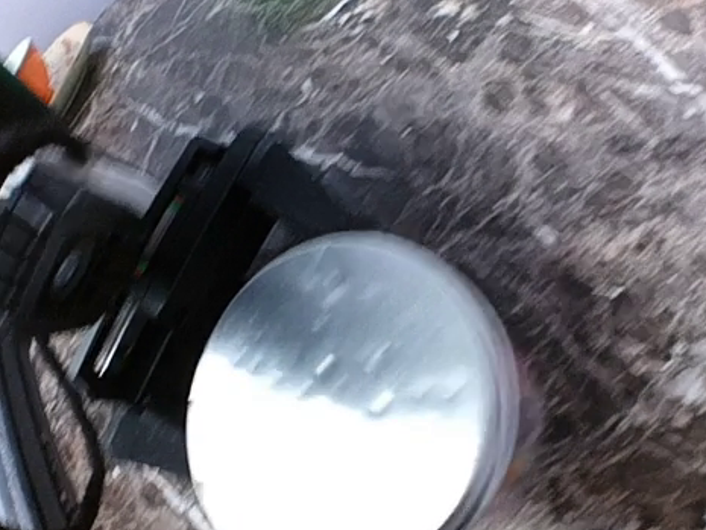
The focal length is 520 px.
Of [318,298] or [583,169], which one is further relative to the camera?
[583,169]

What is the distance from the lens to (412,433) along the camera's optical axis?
0.323 feet

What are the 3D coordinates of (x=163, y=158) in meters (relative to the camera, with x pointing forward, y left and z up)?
(0.313, 0.121, 0.068)

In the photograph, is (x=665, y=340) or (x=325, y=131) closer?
(x=665, y=340)

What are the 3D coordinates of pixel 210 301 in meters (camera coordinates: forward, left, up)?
(0.166, 0.047, -0.012)

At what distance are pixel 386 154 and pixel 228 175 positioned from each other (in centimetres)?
8.2

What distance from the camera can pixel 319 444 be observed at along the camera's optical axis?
109 mm

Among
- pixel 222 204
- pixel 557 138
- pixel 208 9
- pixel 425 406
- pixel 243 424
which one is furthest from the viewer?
pixel 208 9

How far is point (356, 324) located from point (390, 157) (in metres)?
0.117

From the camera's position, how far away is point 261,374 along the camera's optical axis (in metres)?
0.125

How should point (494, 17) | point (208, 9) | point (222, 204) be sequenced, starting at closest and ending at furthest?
point (222, 204) < point (494, 17) < point (208, 9)

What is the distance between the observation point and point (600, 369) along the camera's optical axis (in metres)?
0.144

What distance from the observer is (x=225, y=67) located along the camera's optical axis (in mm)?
317

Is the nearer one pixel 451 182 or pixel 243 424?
pixel 243 424

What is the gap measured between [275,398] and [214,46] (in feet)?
0.974

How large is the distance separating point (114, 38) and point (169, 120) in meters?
0.231

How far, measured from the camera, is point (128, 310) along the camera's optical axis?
16.1 cm

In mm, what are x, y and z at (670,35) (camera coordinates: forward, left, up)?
(169, -125, 95)

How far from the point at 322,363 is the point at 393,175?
115 millimetres

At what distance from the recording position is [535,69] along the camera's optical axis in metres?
0.196

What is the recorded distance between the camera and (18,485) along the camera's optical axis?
0.933 feet

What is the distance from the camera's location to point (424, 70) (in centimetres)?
22.6

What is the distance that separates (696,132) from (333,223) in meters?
0.131
